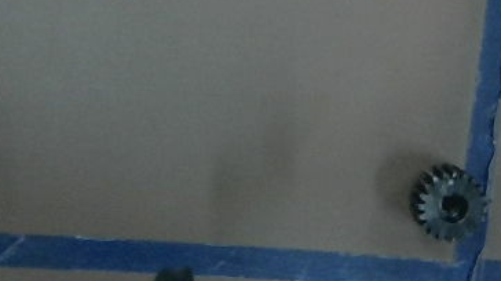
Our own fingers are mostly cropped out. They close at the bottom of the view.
the small black bearing gear distance from fingertips (millimeters): 45
